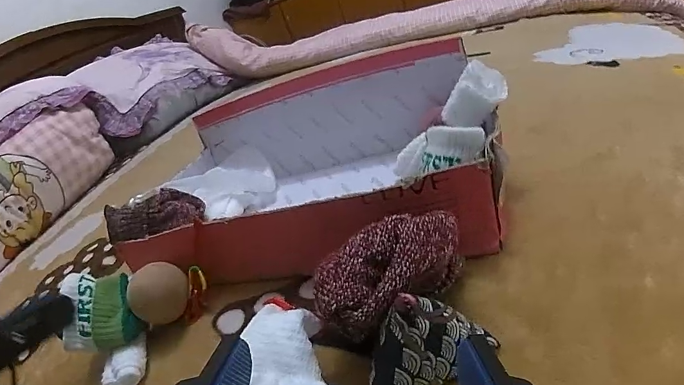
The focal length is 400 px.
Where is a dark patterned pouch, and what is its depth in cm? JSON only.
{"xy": [420, 353], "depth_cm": 13.5}
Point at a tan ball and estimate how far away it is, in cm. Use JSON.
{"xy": [159, 293], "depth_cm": 21.8}
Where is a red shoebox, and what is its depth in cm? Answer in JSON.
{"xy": [342, 223], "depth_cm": 20.2}
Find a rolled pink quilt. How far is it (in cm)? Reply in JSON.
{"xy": [450, 19], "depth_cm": 90.0}
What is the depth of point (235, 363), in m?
0.10
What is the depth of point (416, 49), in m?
0.28
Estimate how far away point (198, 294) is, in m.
0.25
